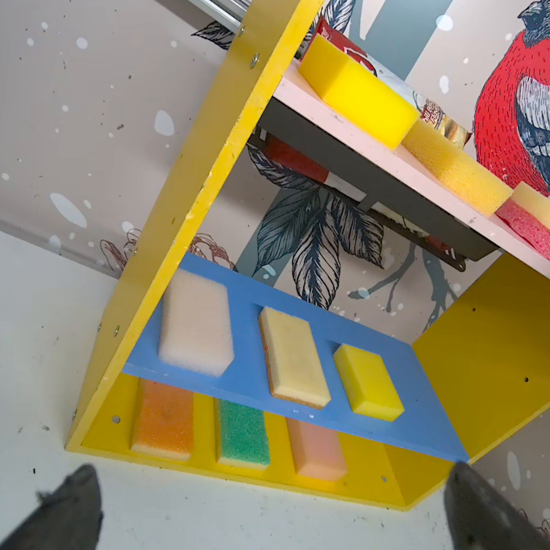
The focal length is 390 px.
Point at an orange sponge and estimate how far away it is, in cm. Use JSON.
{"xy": [162, 425], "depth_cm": 45.9}
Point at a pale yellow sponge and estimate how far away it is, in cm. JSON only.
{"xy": [298, 381], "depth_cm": 43.6}
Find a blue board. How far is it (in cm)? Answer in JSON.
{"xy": [421, 432], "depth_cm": 53.2}
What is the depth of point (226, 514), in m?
0.458
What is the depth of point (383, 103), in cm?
27.2
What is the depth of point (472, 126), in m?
0.616
